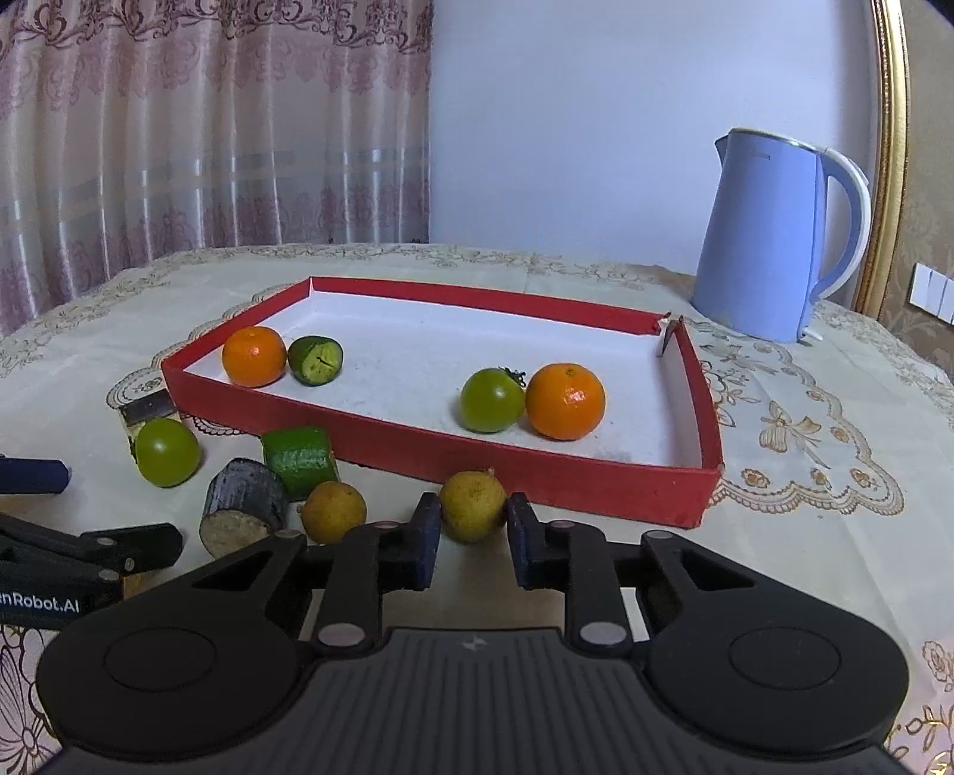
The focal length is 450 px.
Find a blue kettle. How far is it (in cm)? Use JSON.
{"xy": [760, 284], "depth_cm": 38.3}
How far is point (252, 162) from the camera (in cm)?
83.1
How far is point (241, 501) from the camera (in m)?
0.14
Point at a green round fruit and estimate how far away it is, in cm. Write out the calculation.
Pixel: (316, 359)
Edges: (315, 335), (315, 386)
Apparent size = 386 - 335 = 51 px
Actual size ~ 3.0 cm
Distance from the camera = focal length * actual size / apparent size = 450 * 3.0 / 51 = 26.5 cm
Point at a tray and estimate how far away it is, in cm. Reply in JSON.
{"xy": [412, 340], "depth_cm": 32.6}
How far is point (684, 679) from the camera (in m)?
0.04
